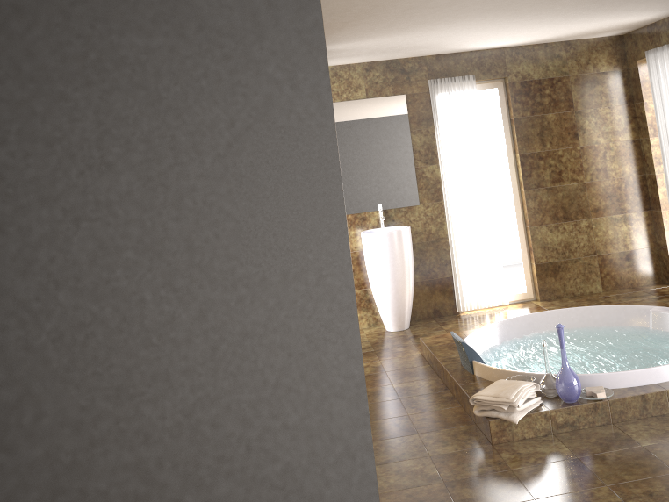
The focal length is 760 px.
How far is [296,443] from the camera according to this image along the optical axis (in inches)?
140

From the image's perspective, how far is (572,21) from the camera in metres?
6.07

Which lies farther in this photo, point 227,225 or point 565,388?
point 565,388

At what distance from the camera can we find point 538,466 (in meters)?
3.94

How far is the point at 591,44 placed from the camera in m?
7.33

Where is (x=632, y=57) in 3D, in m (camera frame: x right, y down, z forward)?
(2.98, -1.89, 7.25)

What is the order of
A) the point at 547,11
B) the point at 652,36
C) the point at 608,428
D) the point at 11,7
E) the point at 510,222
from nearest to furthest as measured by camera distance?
the point at 11,7 < the point at 608,428 < the point at 547,11 < the point at 652,36 < the point at 510,222

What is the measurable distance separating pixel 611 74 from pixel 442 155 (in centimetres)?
195

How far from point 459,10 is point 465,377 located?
2.40 metres

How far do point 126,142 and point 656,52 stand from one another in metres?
5.29

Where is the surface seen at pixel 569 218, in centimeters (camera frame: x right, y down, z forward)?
(231, -31, 749)

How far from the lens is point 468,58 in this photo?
7.25 m

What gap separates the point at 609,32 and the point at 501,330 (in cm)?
323

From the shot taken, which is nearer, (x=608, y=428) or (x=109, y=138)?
(x=109, y=138)

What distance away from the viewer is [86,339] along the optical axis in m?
3.46

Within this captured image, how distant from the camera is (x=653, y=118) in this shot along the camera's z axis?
724cm

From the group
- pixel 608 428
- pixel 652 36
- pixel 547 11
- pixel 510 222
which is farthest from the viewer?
pixel 510 222

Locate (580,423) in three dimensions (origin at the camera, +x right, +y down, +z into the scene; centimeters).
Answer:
(132, 90, 431)

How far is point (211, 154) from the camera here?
341cm

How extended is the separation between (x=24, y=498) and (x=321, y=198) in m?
1.72

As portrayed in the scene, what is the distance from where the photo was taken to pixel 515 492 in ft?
12.2

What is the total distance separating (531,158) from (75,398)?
204 inches
